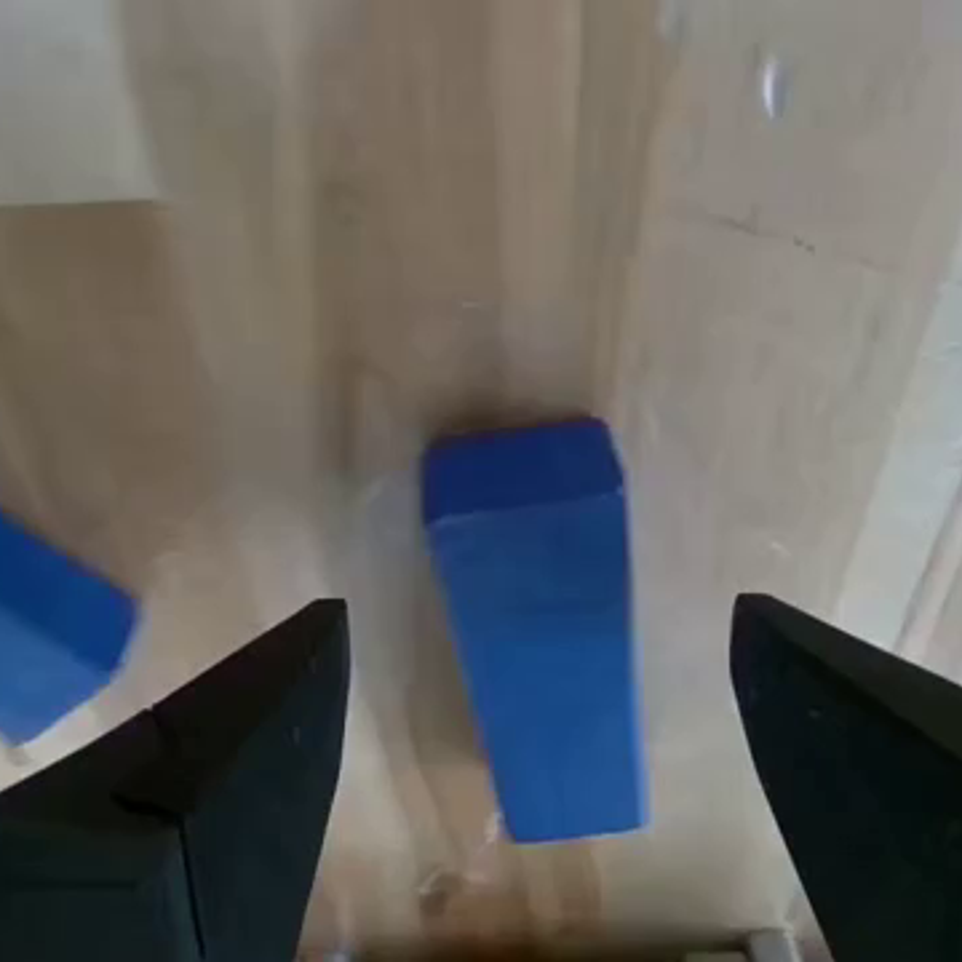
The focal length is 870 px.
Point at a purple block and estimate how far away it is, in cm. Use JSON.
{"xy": [530, 621], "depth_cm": 11.5}
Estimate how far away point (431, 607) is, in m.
0.135
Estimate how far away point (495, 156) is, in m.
0.091
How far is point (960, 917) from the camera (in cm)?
6.4
